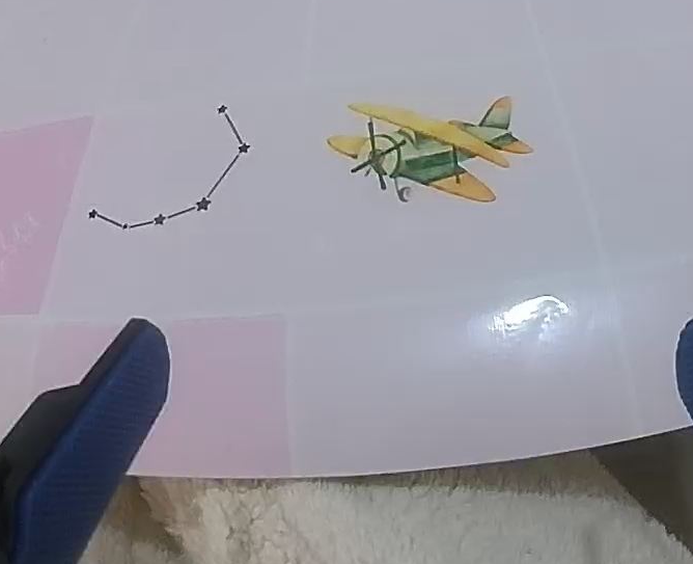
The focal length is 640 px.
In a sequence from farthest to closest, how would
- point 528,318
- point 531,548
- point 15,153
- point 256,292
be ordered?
1. point 15,153
2. point 256,292
3. point 528,318
4. point 531,548

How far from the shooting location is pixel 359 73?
0.24m

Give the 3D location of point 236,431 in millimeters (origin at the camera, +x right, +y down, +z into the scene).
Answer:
(-33, 45, 185)

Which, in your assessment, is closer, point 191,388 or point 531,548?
point 531,548

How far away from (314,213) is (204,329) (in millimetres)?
53

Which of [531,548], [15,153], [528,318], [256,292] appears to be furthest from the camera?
[15,153]

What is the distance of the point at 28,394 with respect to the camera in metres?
0.20

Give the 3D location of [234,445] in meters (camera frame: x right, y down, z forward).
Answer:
(-0.033, 0.049, 0.184)

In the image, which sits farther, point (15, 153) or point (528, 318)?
point (15, 153)

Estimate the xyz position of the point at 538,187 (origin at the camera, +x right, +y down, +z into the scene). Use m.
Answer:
(0.063, -0.030, 0.202)

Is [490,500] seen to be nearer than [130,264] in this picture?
Yes

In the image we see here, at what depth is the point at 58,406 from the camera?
8.7cm

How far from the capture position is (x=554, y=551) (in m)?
0.16

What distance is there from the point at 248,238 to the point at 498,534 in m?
0.12

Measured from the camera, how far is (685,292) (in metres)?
0.17

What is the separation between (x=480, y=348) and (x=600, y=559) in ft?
0.23

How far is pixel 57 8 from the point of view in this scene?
0.31 m

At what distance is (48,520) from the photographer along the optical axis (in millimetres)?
74

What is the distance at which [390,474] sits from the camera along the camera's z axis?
0.576 feet

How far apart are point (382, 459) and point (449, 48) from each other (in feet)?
0.52

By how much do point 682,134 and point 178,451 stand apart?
0.20 meters

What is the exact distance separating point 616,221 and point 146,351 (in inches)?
5.85

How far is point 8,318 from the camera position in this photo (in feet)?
0.71
